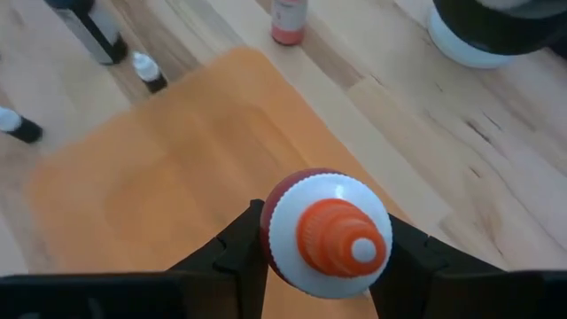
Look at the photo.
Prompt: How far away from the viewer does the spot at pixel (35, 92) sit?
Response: About 27.9 cm

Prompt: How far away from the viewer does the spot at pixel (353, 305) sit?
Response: About 22.6 cm

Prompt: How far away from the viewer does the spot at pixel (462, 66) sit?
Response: About 30.6 cm

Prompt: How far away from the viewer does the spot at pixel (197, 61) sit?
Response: About 29.7 cm

